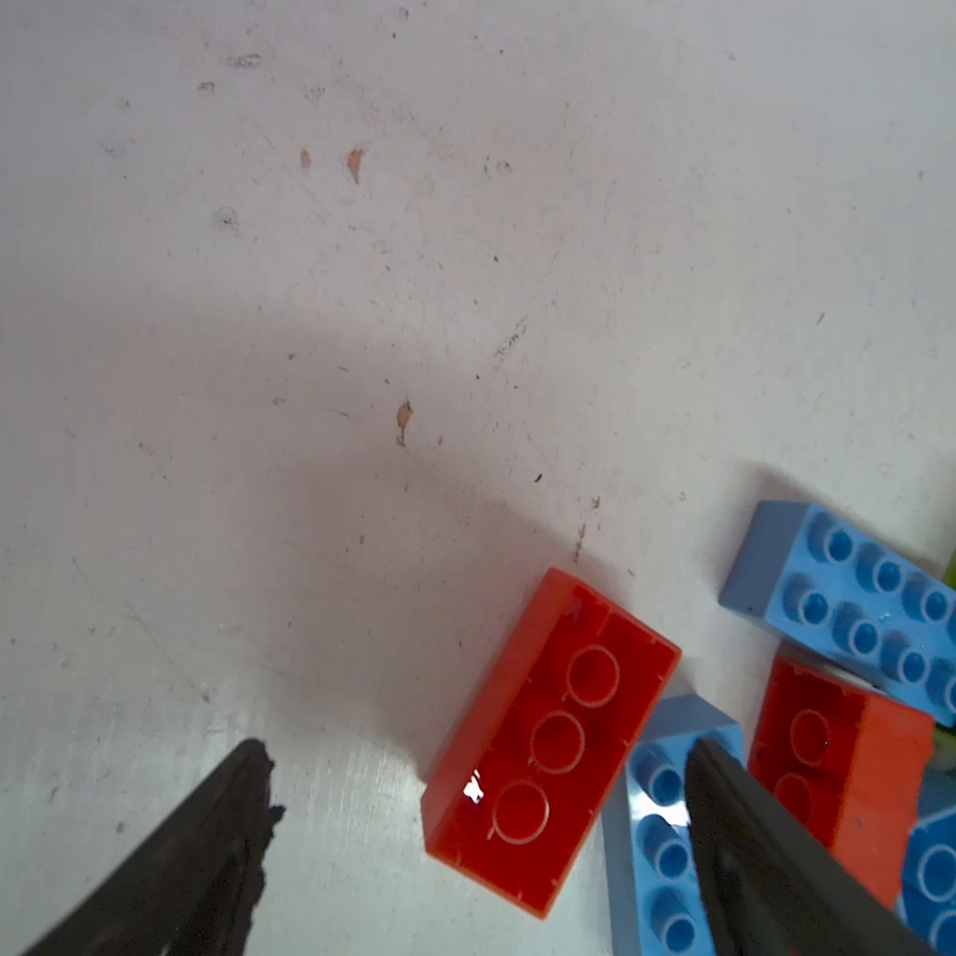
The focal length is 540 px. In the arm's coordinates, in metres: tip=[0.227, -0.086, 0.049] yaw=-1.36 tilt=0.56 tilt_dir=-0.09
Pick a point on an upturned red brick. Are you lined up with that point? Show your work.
Upturned red brick: pixel (542, 746)
Where the gripper would land: (439, 690)
Error right in the image: about 0.023 m
Error up in the image: about -0.008 m
Image right, in the arm's axes = (cos(yaw), sin(yaw)) = (cos(-1.36), sin(-1.36)) = (0.209, -0.978)
Image up, in the arm's axes = (-sin(yaw), cos(yaw)) = (0.978, 0.209)
Move = error right * image right + error up * image up = 0.023 * (0.209, -0.978) + (-0.008) * (0.978, 0.209) = (-0.003, -0.024) m
Target = tip + move = (0.227, -0.086) + (-0.003, -0.024) = (0.224, -0.110) m
Length of the move = sqrt((-0.003)^2 + (-0.024)^2) = 0.024 m
Lined up (within 0.02 m)? 0.024 >= 0.02, so no
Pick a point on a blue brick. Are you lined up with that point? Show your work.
Blue brick: pixel (660, 827)
Where the gripper would land: (439, 690)
Error right in the image: about 0.053 m
Error up in the image: about -0.029 m
Image right, in the arm's axes = (cos(yaw), sin(yaw)) = (cos(-1.36), sin(-1.36)) = (0.209, -0.978)
Image up, in the arm's axes = (-sin(yaw), cos(yaw)) = (0.978, 0.209)
Move = error right * image right + error up * image up = 0.053 * (0.209, -0.978) + (-0.029) * (0.978, 0.209) = (-0.017, -0.058) m
Target = tip + move = (0.227, -0.086) + (-0.017, -0.058) = (0.210, -0.144) m
Length of the move = sqrt((-0.017)^2 + (-0.058)^2) = 0.060 m
Lined up (within 0.02 m)? 0.060 >= 0.02, so no
